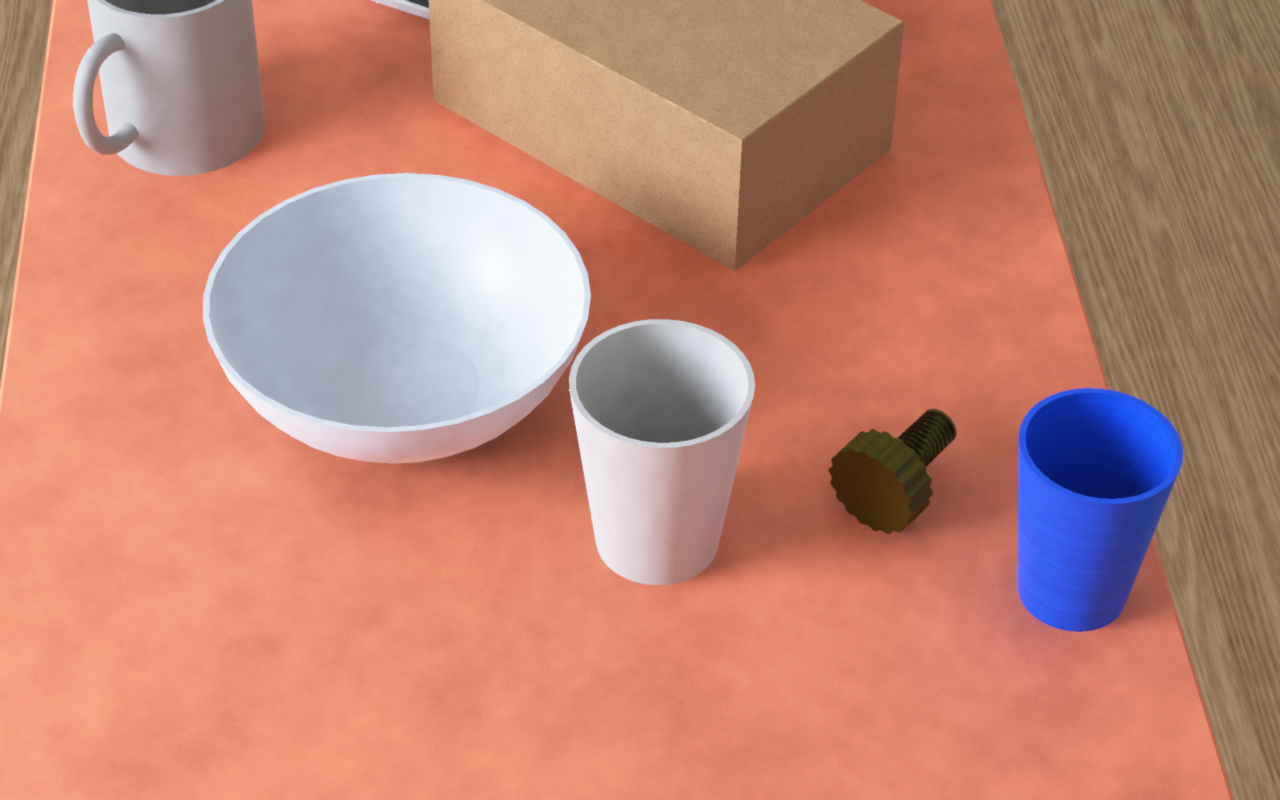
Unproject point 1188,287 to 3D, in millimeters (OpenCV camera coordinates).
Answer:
(555, -114, 2631)

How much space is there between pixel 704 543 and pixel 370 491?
170mm

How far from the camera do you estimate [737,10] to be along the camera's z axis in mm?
1395

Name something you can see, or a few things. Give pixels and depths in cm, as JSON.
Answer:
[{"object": "mug", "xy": [172, 83], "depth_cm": 138.3}]

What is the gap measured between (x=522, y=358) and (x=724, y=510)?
6.26 inches

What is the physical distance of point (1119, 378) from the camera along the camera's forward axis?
2.533 meters

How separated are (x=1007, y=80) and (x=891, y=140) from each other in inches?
3.86

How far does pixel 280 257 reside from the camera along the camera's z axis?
1.315 m

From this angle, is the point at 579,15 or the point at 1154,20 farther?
the point at 1154,20

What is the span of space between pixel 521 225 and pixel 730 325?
0.121m

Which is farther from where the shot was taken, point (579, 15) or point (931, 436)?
point (579, 15)

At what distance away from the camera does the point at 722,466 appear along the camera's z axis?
1.164 m

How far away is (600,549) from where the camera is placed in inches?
48.14

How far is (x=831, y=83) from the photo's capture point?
1.360 m

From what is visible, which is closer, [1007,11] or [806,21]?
[806,21]

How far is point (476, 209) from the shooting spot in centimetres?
132.9

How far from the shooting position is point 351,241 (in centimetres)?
133.5

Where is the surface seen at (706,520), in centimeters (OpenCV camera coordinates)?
(3.0, 5.5, 118.9)
